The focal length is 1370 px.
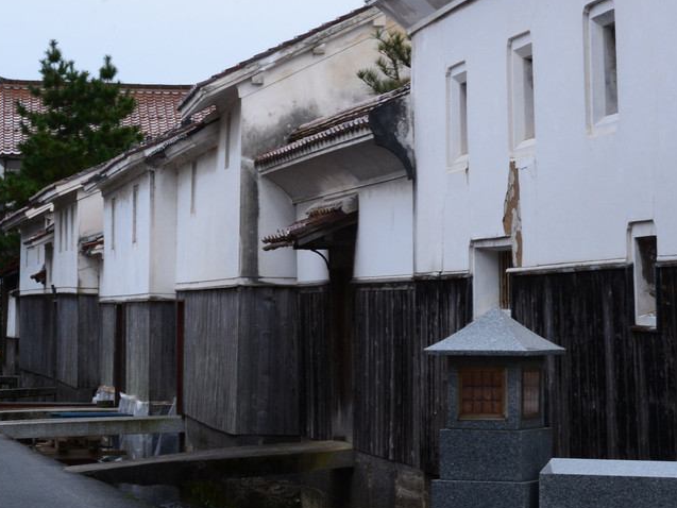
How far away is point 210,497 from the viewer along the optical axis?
24551mm

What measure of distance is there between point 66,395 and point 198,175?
1679 centimetres

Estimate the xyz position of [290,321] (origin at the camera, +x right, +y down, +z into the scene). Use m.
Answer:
(-0.80, 1.13, 23.16)

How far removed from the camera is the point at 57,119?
4386cm

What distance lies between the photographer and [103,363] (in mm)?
37155

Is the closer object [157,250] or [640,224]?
[640,224]

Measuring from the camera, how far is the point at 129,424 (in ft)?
86.9

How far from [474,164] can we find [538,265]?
2139 mm

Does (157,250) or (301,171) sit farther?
(157,250)

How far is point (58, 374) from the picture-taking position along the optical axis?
43406 mm

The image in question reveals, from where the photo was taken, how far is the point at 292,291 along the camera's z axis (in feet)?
76.2

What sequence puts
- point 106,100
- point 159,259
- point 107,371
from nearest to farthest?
point 159,259 < point 107,371 < point 106,100

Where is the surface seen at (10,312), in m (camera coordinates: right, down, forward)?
(-13.72, 2.45, 58.11)

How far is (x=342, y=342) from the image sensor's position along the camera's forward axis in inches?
851

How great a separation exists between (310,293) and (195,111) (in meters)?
4.03

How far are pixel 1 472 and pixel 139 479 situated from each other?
196cm

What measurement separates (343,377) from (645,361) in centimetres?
970

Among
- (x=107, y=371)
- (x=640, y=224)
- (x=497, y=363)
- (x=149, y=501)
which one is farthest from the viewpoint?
(x=107, y=371)

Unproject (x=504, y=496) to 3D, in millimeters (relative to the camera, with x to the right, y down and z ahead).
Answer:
(918, 1344, 7582)

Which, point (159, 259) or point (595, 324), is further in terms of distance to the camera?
point (159, 259)

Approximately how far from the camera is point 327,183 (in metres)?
21.2

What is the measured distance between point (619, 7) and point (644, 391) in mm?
3600

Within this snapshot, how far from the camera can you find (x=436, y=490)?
7.84m
